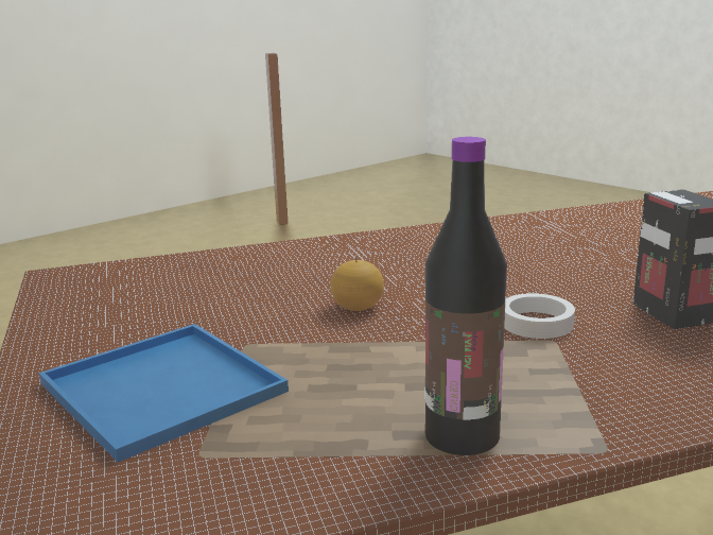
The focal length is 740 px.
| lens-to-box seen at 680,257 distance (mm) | 942 |
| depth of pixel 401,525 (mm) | 636 |
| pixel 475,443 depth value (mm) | 716 |
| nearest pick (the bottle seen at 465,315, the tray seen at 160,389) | bottle |
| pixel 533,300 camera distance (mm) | 1035 |
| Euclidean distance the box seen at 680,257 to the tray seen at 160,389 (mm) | 665 |
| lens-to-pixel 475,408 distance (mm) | 702 |
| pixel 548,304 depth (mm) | 1029 |
